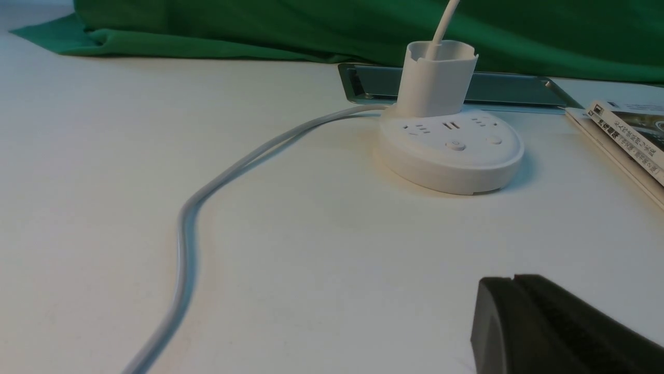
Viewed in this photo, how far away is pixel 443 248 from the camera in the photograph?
0.345 meters

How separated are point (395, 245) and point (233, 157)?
6.63 inches

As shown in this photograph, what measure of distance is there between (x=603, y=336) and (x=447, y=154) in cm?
30.3

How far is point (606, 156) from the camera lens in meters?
0.482

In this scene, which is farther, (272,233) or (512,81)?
(512,81)

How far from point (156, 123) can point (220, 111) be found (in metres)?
0.064

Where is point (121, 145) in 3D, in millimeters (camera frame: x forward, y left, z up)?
(414, 187, 41)

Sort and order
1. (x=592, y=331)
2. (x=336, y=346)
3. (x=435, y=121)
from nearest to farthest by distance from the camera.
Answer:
(x=592, y=331), (x=336, y=346), (x=435, y=121)

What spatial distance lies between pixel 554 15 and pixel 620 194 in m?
0.308

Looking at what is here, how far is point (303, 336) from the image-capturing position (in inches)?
10.76

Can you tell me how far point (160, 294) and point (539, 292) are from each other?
0.241 m

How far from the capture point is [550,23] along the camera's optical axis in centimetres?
62.9

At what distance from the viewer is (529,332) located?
3.69 inches

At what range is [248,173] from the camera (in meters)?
0.396

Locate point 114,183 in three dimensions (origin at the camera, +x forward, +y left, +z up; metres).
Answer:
(0.371, 0.172, 0.008)

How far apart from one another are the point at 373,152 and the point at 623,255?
219 mm

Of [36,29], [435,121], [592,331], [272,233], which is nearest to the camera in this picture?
[592,331]

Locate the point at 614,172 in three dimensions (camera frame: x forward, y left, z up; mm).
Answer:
(458, -273, 20)

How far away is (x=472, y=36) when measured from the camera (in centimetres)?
62.7

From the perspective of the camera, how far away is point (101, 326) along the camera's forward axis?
26.6 cm

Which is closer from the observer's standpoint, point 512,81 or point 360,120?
point 360,120

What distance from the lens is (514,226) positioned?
374mm

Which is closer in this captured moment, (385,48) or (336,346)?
(336,346)
